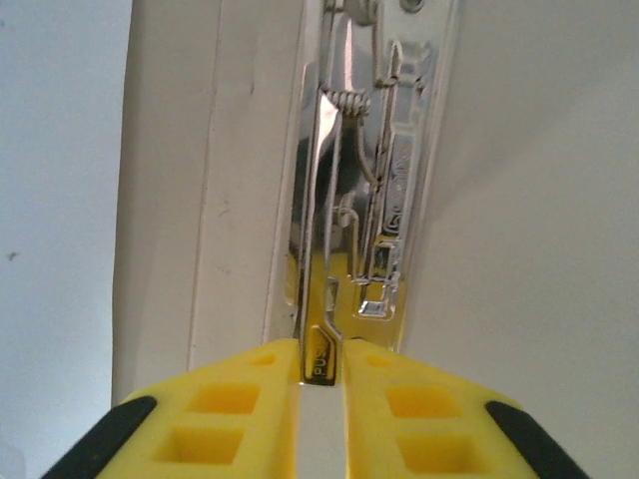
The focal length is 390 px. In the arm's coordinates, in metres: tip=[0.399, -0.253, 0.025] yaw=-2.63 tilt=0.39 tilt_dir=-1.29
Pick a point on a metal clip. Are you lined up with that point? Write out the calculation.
Metal clip: pixel (389, 190)
Spot straight below the gripper: (321, 358)
Offset right in the picture ≈ 0.016 m
Offset up in the picture ≈ 0.041 m
Picture right, in the arm's axes = (cos(yaw), sin(yaw)) = (cos(-2.63), sin(-2.63)) = (-0.872, -0.490)
Picture up, in the arm's axes = (-sin(yaw), cos(yaw)) = (0.490, -0.872)
Move = offset right * picture right + offset up * picture up = 0.016 * (-0.872, -0.490) + 0.041 * (0.490, -0.872) = (0.006, -0.044) m
Target = tip + move = (0.399, -0.253) + (0.006, -0.044) = (0.405, -0.297) m
Length of the move = sqrt(0.006^2 + (-0.044)^2) = 0.044 m
Lined up (within 0.02 m)? 0.044 >= 0.02, so no
